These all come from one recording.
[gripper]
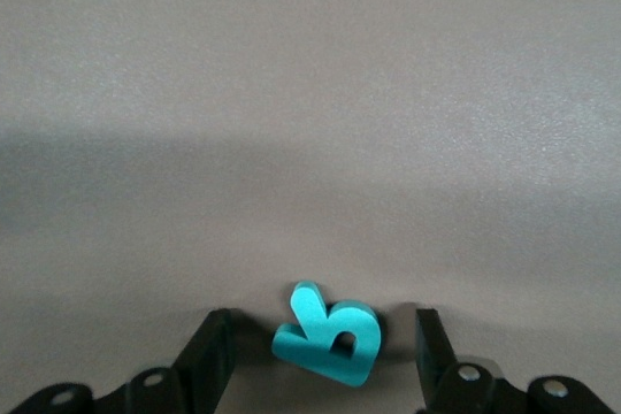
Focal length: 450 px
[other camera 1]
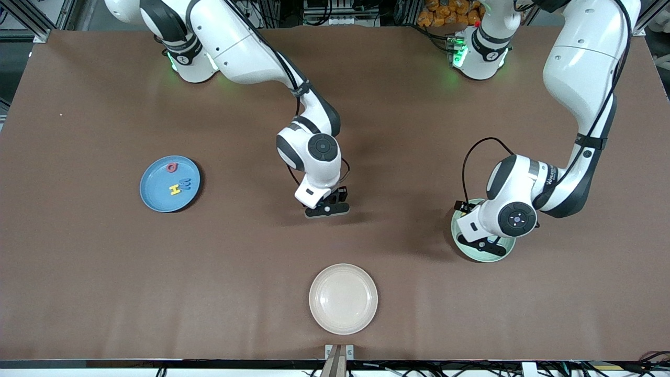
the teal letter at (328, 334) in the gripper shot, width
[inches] About 1.1 inches.
